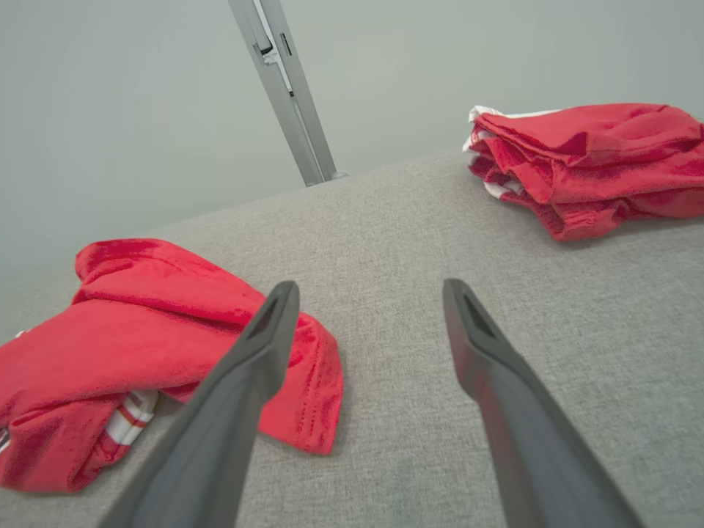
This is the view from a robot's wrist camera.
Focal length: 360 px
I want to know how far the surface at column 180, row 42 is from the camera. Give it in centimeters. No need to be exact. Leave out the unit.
54
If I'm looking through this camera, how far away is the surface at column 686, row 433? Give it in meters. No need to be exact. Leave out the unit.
0.14
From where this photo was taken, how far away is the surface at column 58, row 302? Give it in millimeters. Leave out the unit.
354
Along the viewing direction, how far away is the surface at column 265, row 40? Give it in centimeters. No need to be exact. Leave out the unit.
54
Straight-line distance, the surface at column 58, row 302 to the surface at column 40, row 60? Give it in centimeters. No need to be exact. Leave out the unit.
46
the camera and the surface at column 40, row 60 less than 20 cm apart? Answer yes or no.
no
